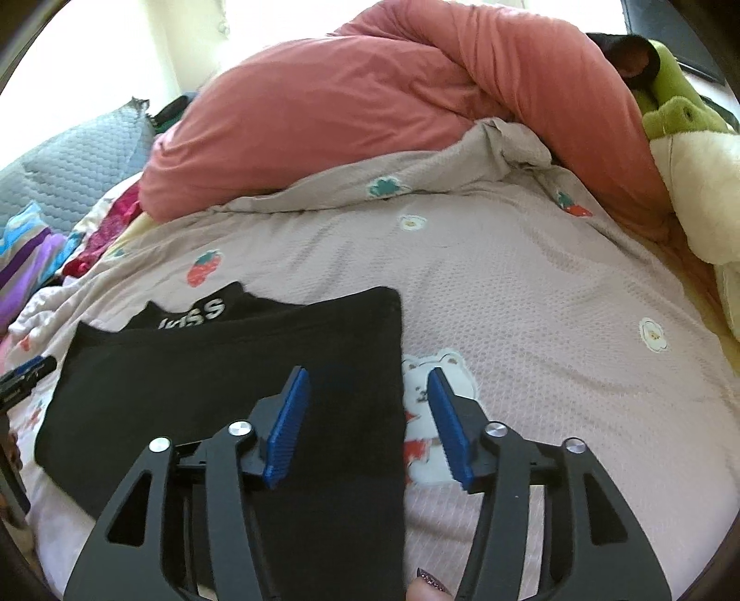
In this image, is pixel column 147, row 331 over 12 centimetres away from the camera?
=> Yep
Say the depth of the big salmon-pink duvet at column 370, row 101. Tell me briefly.
=> The depth is 30.8 centimetres.
From the camera's point of view, which is nearer: pixel column 255, row 193 or pixel column 484, row 427? Tell me briefly.
=> It's pixel column 484, row 427.
how far away is the big salmon-pink duvet at column 370, row 101 from pixel column 274, row 306
Tell me briefly.
=> Just about 29.2 centimetres.
Does the camera see pixel column 485, row 489 at a greater distance than pixel column 288, row 237?
=> Nope
Out of pixel column 274, row 306 and pixel column 544, row 374, which is closer in? Tell me briefly.
=> Pixel column 544, row 374, by the look of it.
Any idea how far pixel column 147, row 331 is from pixel column 485, row 489? Tell me briefly.
=> I'd say 33.2 centimetres.
